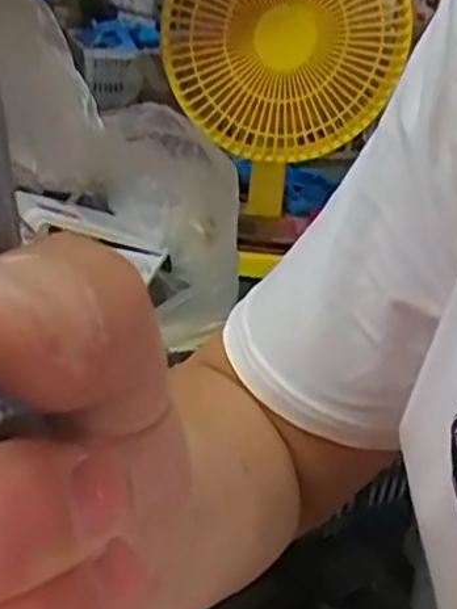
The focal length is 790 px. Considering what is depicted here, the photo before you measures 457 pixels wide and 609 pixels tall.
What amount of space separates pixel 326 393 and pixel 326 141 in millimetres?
491

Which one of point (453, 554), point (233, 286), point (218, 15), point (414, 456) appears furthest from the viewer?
point (218, 15)

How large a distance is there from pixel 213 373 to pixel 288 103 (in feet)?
1.53

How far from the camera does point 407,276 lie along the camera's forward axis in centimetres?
28.8

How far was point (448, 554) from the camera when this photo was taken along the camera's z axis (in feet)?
0.86

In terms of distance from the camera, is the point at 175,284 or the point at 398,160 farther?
the point at 175,284

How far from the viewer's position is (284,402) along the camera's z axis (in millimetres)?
325

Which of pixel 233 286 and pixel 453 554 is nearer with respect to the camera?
pixel 453 554

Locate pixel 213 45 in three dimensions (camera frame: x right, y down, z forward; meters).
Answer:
(-0.014, -0.233, 0.737)

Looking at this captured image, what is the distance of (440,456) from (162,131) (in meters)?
0.65

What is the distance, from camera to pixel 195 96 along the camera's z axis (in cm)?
75.0

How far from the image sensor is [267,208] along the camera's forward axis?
33.94 inches

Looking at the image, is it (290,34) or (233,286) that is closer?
(233,286)

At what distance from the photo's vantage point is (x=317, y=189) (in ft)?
3.36

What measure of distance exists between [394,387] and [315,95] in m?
0.49

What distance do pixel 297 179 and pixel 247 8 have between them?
32.0 cm

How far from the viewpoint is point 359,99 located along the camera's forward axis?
0.75 meters

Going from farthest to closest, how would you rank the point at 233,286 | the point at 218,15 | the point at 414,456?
the point at 218,15, the point at 233,286, the point at 414,456

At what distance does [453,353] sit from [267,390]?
0.289 feet

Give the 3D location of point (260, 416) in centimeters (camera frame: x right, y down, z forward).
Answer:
(1.4, 4.8, 34.0)

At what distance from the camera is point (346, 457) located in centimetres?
34.7

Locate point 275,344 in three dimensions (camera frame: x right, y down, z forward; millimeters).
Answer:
(19, 17, 326)

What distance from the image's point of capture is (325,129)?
2.497ft
